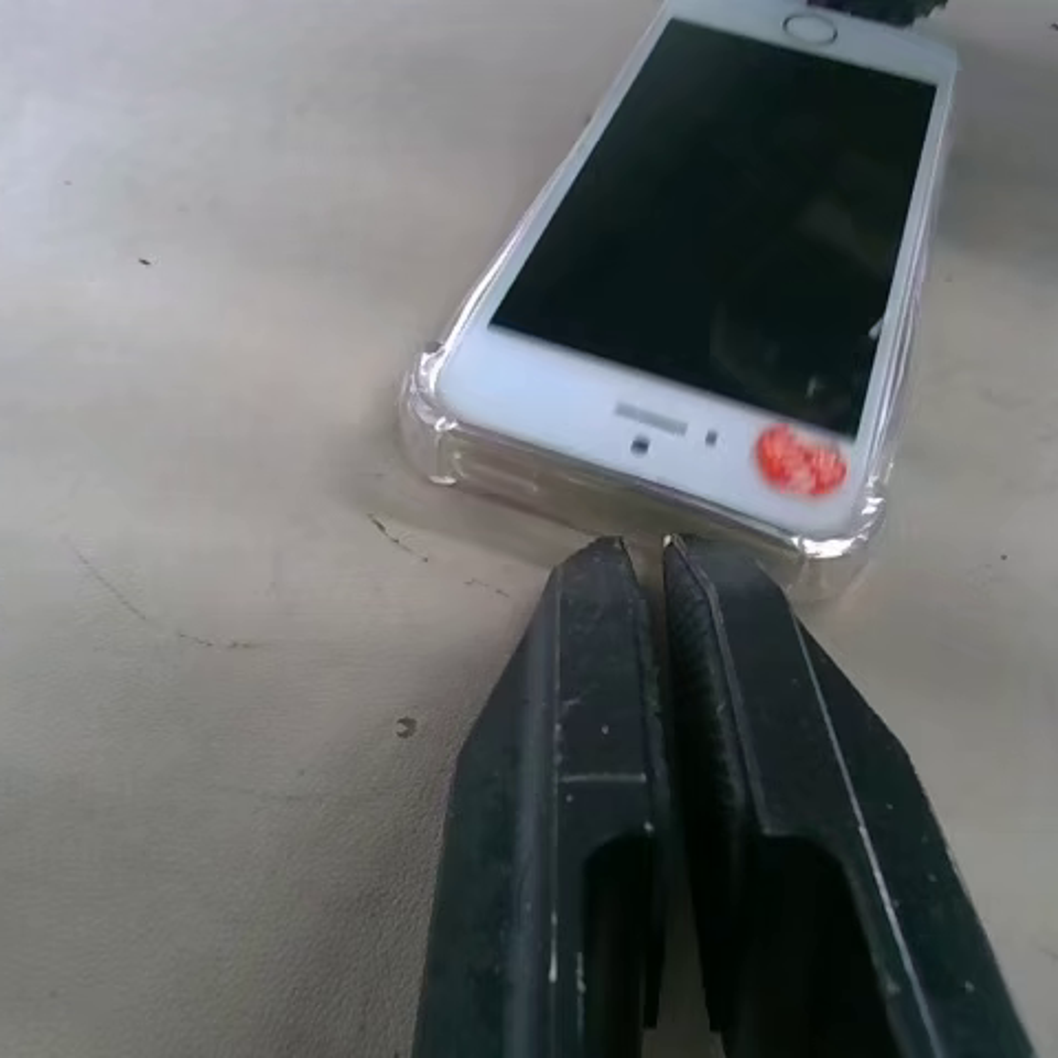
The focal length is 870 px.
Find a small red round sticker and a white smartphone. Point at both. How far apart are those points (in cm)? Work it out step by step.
Small red round sticker: pixel (796, 463), depth: about 10.4 cm
White smartphone: pixel (688, 320), depth: about 11.7 cm
Difference in the image plane: about 2.3 cm
Depth difference = 11.7 - 10.4 = 1.3 cm
Straight-line distance = sqrt(difference in the image plane^2 + depth difference^2) = sqrt(2.3^2 + 1.3^2) = 2.6 cm
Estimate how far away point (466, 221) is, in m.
0.138
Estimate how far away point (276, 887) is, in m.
0.081
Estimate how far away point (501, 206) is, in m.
0.141
